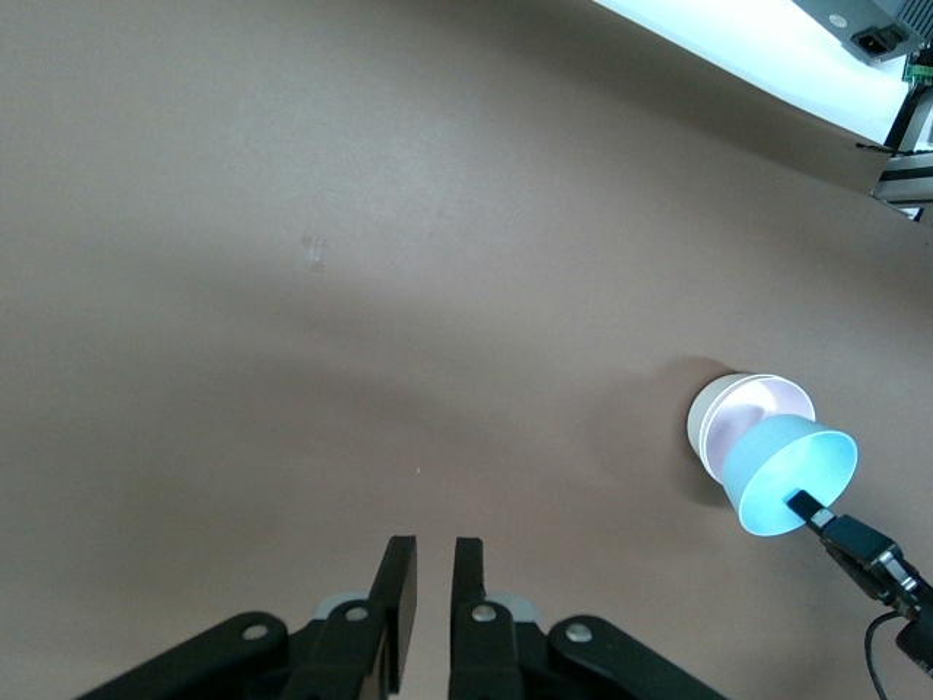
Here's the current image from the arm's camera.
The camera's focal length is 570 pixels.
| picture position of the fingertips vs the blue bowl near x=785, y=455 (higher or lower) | lower |
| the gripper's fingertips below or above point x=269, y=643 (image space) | above |
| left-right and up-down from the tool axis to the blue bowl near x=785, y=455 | 0.286 metres to the right, 0.054 metres down |
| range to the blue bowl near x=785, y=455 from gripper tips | 0.438 metres |
